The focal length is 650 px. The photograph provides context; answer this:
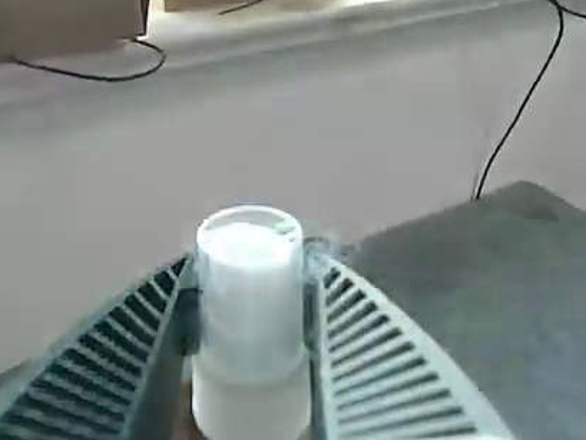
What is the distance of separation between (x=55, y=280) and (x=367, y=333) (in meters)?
0.46

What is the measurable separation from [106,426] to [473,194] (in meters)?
0.76

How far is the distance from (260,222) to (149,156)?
0.41 metres

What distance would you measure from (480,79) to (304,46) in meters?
0.25

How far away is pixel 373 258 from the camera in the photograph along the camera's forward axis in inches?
27.39

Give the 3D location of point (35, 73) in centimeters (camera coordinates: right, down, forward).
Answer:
(-17.0, -9.6, 40.9)

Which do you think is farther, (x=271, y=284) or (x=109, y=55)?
(x=109, y=55)

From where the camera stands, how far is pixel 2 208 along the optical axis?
46.7 centimetres

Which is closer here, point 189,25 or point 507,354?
point 189,25

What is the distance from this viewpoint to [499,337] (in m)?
0.59

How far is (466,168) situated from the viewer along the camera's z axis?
779 millimetres

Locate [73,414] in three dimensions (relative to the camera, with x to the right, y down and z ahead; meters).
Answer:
(-0.031, 0.027, 0.090)

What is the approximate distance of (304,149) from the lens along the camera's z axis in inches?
24.43

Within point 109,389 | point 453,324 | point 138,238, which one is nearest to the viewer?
point 109,389

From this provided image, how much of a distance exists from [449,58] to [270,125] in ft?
0.74

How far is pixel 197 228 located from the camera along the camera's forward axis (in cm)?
58.1

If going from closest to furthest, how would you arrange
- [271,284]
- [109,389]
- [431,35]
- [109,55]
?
[109,389]
[271,284]
[109,55]
[431,35]

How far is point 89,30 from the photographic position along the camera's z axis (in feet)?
1.33

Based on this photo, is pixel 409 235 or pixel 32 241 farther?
pixel 409 235

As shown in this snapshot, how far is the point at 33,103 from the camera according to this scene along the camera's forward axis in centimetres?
44.7

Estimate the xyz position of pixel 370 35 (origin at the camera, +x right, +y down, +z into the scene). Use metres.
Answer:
(0.073, -0.174, 0.608)

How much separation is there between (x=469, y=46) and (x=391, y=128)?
0.12 meters

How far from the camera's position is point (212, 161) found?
0.56 m
